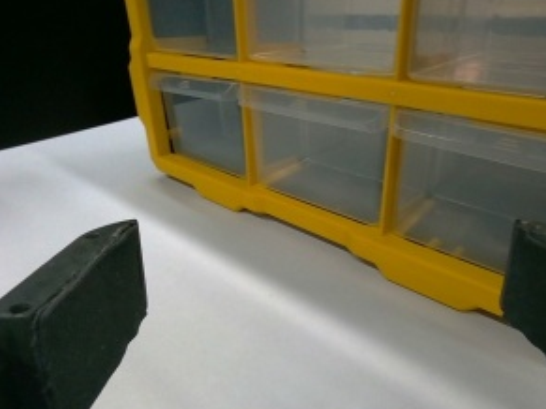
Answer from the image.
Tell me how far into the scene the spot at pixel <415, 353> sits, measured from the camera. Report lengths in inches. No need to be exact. 8 inches
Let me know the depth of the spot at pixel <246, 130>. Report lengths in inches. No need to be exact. 12 inches
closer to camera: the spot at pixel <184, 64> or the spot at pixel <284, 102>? The spot at pixel <284, 102>
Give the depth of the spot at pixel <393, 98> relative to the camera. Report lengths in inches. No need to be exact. 8 inches
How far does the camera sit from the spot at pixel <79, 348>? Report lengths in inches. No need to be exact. 3 inches
